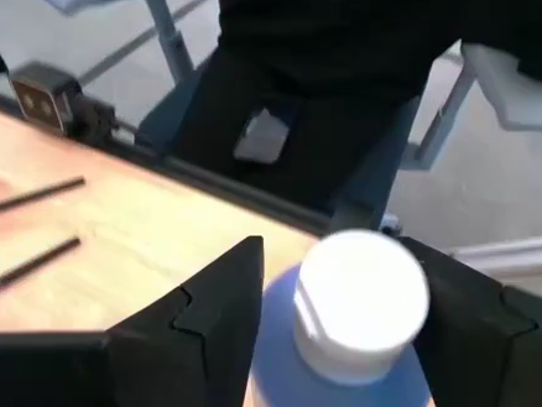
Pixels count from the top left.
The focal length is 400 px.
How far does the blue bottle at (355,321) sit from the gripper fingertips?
35 mm from the fingertips.
